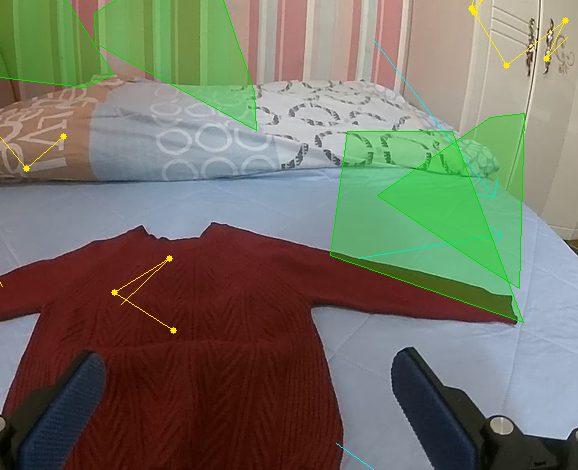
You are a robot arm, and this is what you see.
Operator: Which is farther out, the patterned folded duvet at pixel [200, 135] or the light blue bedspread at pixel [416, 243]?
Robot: The patterned folded duvet is further away.
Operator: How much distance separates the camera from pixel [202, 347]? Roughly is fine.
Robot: Its depth is about 367 mm.
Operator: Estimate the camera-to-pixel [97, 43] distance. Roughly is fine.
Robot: Depth: 1418 mm.
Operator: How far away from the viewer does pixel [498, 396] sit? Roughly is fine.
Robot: 396 mm from the camera.
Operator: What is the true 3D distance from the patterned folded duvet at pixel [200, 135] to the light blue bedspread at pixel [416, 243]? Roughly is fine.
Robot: Roughly 587 mm.
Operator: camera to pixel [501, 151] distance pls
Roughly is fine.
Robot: Pixel [501, 151] sits about 1424 mm away.
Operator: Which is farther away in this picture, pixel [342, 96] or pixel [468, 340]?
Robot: That's pixel [342, 96].
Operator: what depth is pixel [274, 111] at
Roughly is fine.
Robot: Its depth is about 1033 mm.
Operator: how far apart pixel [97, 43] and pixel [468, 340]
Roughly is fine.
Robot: Just about 1947 mm.
